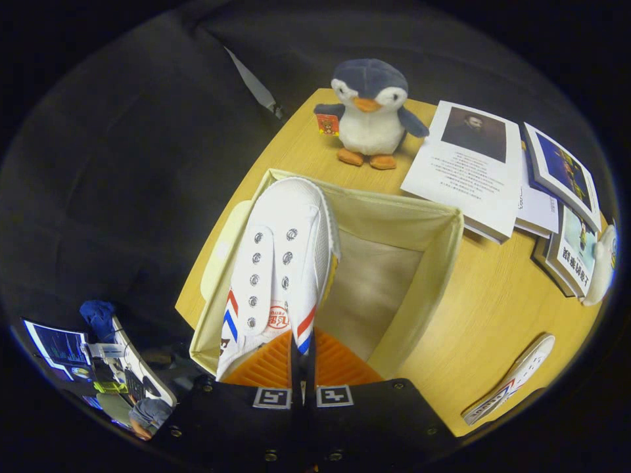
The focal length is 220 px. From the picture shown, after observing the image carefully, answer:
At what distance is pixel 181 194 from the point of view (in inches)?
28.58

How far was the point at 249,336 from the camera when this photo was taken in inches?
4.84

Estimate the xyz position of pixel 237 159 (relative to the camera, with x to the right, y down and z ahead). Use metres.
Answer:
(-0.339, -0.397, 0.858)

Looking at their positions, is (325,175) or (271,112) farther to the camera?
(271,112)

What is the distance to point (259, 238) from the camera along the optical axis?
0.481 feet

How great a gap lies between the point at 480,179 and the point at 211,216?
0.97 m

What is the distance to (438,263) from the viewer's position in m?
0.18

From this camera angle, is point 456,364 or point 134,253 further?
point 134,253

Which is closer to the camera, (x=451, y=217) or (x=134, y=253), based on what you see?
(x=451, y=217)

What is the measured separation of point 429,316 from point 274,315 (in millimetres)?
116

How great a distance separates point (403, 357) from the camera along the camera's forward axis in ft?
0.46

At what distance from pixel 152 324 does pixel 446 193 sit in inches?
51.39

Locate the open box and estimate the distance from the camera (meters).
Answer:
[442,263], 0.161 meters

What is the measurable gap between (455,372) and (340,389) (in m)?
0.33

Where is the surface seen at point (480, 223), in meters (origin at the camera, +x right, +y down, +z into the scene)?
(0.207, -0.022, 0.212)

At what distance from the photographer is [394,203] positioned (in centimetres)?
17.9

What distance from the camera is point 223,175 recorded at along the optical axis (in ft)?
2.77

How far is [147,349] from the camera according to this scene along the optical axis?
0.80m
